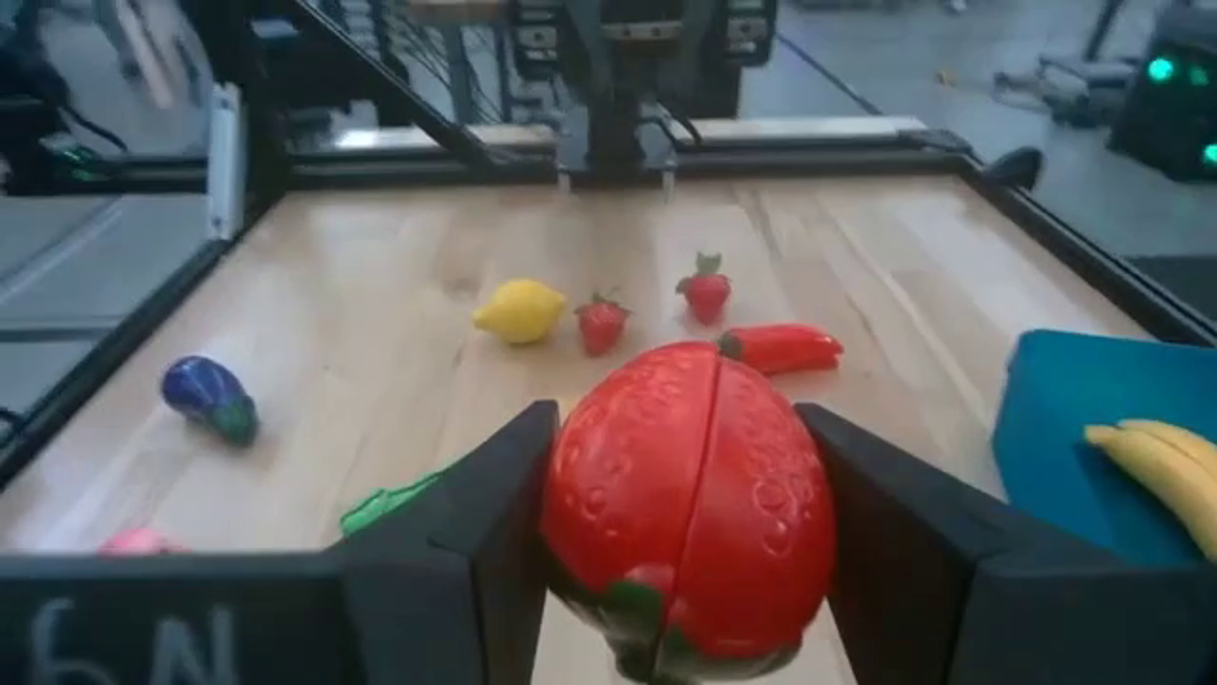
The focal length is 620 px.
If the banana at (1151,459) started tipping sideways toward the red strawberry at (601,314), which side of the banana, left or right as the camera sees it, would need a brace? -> left
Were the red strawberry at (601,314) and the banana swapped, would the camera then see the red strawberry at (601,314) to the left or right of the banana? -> right
